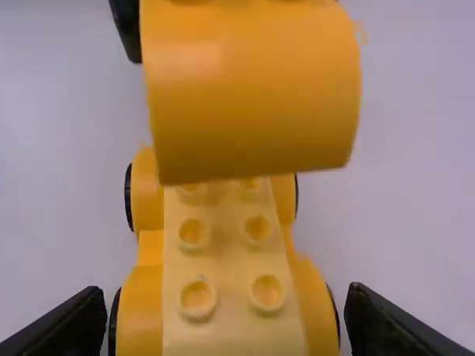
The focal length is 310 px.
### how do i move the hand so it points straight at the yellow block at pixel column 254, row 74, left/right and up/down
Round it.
0 inches to the right, 3 inches up

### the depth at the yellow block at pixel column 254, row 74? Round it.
about 2 inches

